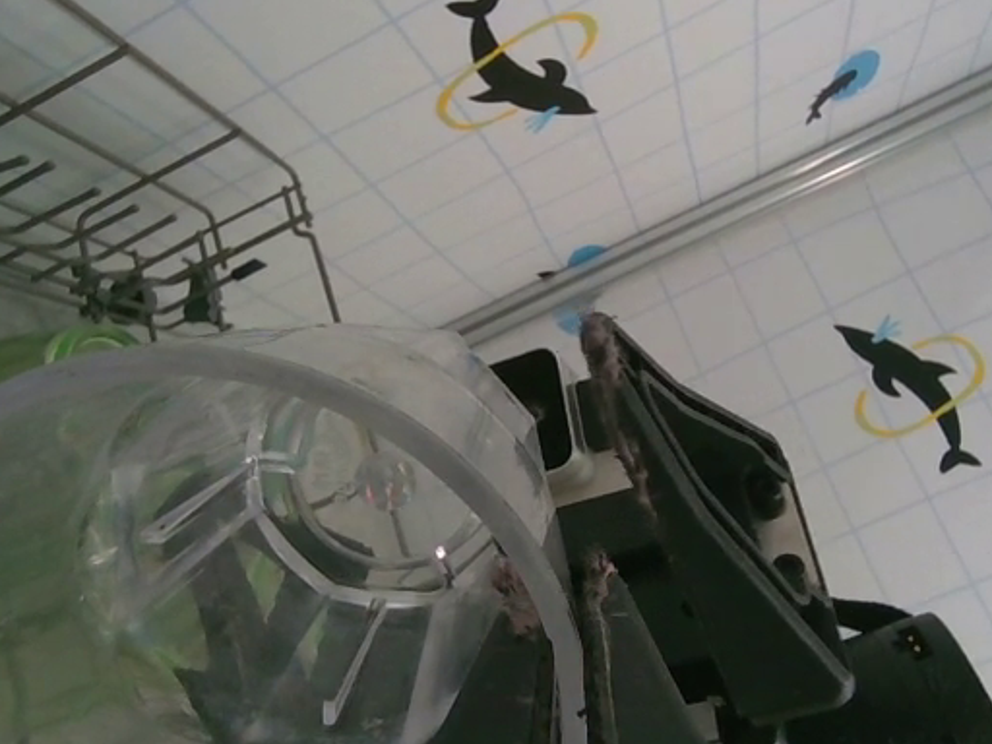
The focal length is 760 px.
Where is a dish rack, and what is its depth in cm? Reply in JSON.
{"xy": [111, 237], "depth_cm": 51.2}
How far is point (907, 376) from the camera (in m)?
0.768
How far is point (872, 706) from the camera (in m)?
0.205
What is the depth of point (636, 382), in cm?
13.6
